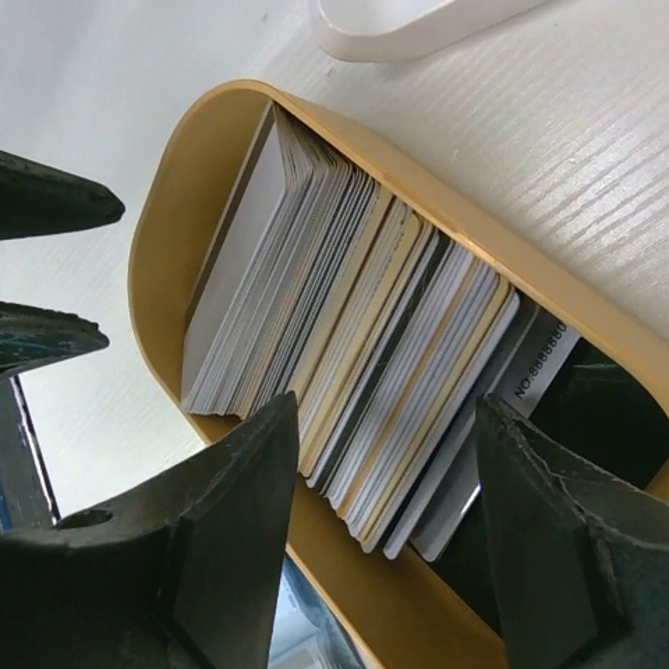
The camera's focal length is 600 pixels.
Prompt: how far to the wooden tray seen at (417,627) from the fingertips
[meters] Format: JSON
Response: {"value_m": 0.065}

